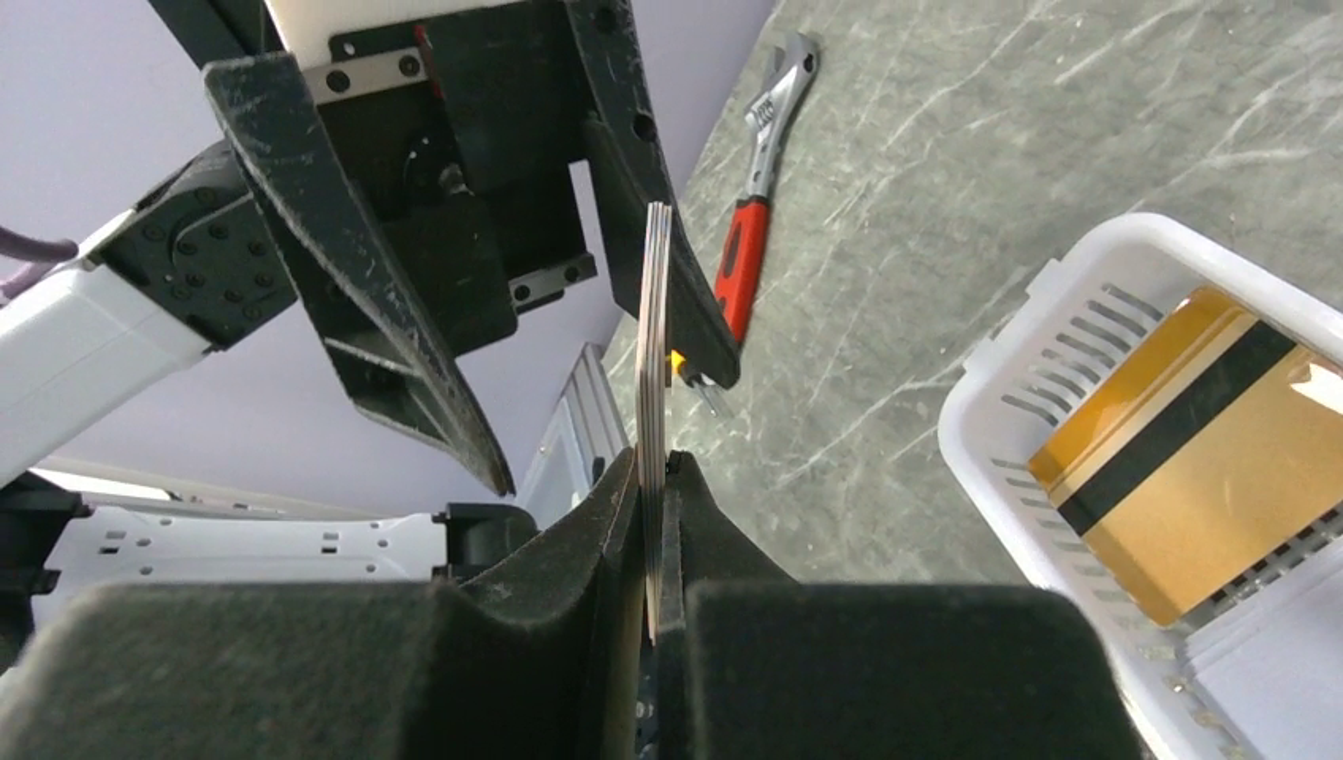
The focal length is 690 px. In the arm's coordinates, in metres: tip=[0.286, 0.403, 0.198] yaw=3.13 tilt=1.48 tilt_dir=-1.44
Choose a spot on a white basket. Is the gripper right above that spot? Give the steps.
White basket: at (1103, 293)
Where the gripper would land: (1077, 562)
Offset right in the image ≈ 0.036 m
Offset up in the image ≈ 0.083 m
Image right, in the arm's axes = (cos(yaw), sin(yaw)) = (cos(3.13), sin(3.13)) = (-1.000, 0.012)
Image up, in the arm's axes = (-sin(yaw), cos(yaw)) = (-0.012, -1.000)
Move = offset right × image right + offset up × image up = 0.036 × (-1.000, 0.012) + 0.083 × (-0.012, -1.000) = (-0.037, -0.083) m
New position = tip + move = (0.286, 0.403) + (-0.037, -0.083) = (0.249, 0.320) m
Length of the move = √((-0.037)² + (-0.083)²) = 0.091 m
Lined up (within 0.02 m)? 0.091 ≥ 0.02, so no
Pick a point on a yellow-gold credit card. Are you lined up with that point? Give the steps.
Yellow-gold credit card: at (1187, 471)
Where the gripper would land: (1077, 562)
Offset right in the image ≈ 0.034 m
Offset up in the image ≈ 0.022 m
Image right, in the arm's axes = (cos(yaw), sin(yaw)) = (cos(3.13), sin(3.13)) = (-1.000, 0.012)
Image up, in the arm's axes = (-sin(yaw), cos(yaw)) = (-0.012, -1.000)
Move = offset right × image right + offset up × image up = 0.034 × (-1.000, 0.012) + 0.022 × (-0.012, -1.000) = (-0.034, -0.022) m
New position = tip + move = (0.286, 0.403) + (-0.034, -0.022) = (0.252, 0.381) m
Length of the move = √((-0.034)² + (-0.022)²) = 0.040 m
Lined up (within 0.02 m)? 0.040 ≥ 0.02, so no
